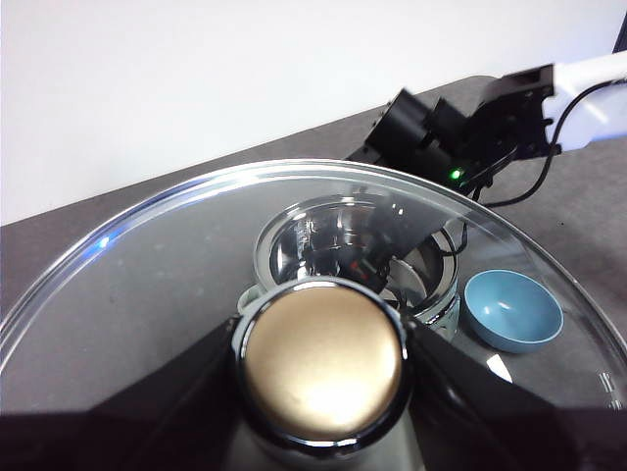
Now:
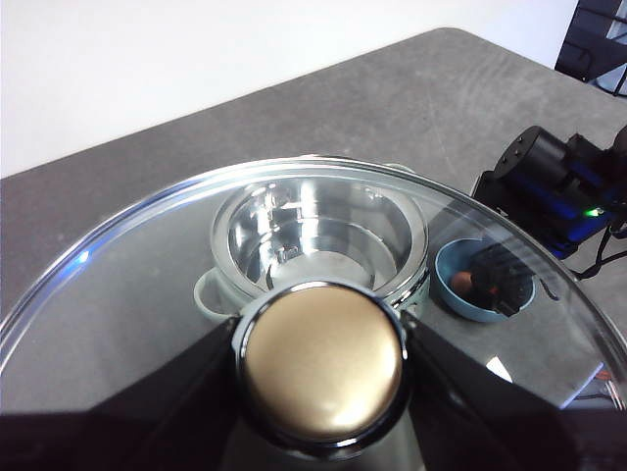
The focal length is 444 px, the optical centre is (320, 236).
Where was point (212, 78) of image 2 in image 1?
[258, 120]
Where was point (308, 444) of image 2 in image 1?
moved
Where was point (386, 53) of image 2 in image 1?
[421, 99]
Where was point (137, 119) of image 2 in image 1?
[190, 155]
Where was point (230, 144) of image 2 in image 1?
hidden
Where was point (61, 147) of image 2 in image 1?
[121, 179]
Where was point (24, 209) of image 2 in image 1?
[86, 232]
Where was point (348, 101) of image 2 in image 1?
hidden
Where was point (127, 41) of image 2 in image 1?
[187, 86]
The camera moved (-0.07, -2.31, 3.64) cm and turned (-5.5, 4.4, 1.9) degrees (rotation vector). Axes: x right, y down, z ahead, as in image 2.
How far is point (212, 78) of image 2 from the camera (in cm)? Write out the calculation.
In image 1: (258, 120)
Lens distortion: small
Corrected for the turn = (258, 120) rotated by (5.5, -4.4, -1.9) degrees = (216, 74)
Shift in x = 216 - 212 = 4 px, too small to triangulate
Estimated depth: about 86.6 cm
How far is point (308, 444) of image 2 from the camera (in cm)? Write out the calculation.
In image 1: it moved, so can't triangulate
Estimated depth: about 8.9 cm
